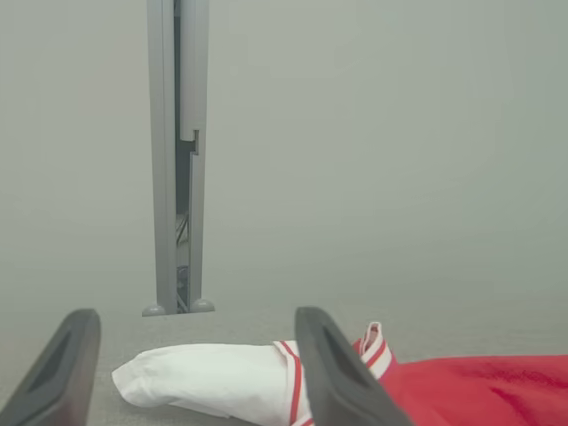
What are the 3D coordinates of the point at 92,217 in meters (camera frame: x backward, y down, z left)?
(-0.667, 0.004, 0.268)

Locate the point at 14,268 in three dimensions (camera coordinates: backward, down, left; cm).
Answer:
(-65.0, 7.5, 38.4)

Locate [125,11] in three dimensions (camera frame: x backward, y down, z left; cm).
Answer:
(-61.8, -24.8, 19.5)

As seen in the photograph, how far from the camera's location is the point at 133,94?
645 millimetres

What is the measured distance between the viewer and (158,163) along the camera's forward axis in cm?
68.0

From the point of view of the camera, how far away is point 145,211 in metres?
0.690

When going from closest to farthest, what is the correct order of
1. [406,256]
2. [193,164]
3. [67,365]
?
[67,365], [193,164], [406,256]

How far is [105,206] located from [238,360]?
0.446 meters

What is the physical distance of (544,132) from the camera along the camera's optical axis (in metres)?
0.844

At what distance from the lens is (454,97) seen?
78.7 cm

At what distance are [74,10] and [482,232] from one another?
27.43 inches

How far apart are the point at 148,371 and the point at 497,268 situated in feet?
2.483

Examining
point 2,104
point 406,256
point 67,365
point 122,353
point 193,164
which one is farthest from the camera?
point 406,256

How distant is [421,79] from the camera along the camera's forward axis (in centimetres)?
76.5

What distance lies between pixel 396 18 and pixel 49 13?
452 millimetres

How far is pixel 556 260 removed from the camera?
3.045ft

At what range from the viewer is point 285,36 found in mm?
695

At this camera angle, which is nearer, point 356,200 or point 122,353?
point 122,353

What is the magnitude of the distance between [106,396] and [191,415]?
63mm

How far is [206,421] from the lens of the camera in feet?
0.962

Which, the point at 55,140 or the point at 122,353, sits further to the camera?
the point at 55,140

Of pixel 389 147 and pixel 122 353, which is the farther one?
pixel 389 147

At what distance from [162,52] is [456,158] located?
18.39 inches
